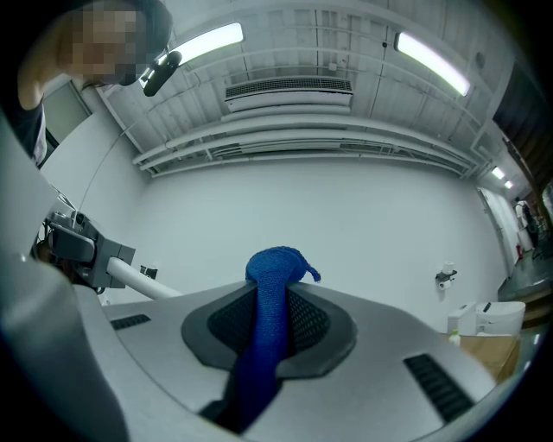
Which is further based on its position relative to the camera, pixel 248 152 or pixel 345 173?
pixel 248 152

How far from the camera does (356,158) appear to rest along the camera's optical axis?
145.6 centimetres

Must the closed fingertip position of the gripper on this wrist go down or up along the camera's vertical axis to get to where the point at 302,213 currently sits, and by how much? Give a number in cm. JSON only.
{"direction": "up", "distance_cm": 8.2}

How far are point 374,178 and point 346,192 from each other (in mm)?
484

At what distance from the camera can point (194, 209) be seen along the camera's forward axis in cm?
133.5

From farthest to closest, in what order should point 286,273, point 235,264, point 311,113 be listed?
1. point 311,113
2. point 235,264
3. point 286,273

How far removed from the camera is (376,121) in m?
0.989

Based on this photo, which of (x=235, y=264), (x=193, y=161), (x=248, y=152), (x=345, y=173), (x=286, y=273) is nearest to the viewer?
(x=286, y=273)

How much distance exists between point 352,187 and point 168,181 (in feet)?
8.500

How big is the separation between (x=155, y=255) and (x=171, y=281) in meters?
0.411

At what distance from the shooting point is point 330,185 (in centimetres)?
127.5

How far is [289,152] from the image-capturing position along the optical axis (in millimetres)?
1540

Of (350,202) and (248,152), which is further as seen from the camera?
(248,152)

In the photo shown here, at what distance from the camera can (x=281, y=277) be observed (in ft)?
0.327

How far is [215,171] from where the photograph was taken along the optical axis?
1.623m

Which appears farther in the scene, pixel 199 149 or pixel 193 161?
pixel 193 161

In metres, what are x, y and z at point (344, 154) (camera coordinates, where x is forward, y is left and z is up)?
(1.349, -0.833, 0.744)

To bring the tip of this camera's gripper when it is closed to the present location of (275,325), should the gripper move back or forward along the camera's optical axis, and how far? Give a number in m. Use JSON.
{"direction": "back", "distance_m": 0.026}

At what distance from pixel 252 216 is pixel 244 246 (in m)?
0.292

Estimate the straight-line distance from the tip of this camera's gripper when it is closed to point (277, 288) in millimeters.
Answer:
16

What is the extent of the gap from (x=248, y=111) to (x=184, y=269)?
1694 millimetres

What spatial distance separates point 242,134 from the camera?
133.6cm

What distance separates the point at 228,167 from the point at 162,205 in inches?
42.07

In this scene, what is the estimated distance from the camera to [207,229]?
3.892ft

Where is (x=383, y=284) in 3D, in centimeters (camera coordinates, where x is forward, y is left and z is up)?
(75.7, -83.4, -51.7)

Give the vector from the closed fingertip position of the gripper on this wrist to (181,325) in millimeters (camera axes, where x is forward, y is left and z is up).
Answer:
(-62, 38, 0)

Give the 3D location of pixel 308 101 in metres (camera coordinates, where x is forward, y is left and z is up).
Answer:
(1.055, -0.349, 1.185)
